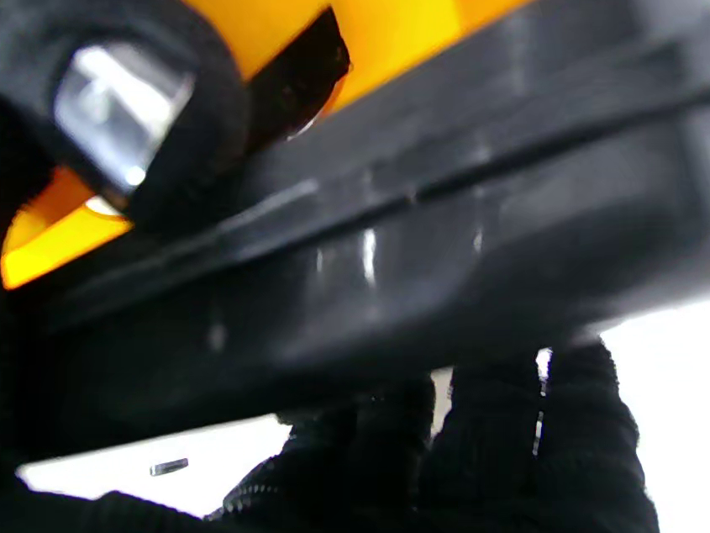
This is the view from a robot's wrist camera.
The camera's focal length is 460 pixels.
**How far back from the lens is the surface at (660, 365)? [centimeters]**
20.8 cm

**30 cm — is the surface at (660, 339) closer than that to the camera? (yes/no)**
yes

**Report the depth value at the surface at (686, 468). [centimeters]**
20.2 cm

